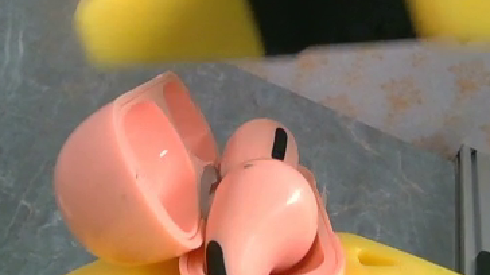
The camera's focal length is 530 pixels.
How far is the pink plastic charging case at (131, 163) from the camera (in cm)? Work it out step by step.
Actual size ≈ 2.0 cm
Endpoints: (102, 108), (180, 255)
Size in the image = √((180 - 102)² + (255 - 108)²) = 166 px
Distance = focal length · actual size / size in the image = 530 · 2.0 / 166 = 6.4 cm
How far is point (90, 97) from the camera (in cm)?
57.7
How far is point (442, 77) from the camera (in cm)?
70.5
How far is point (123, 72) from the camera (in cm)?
64.3
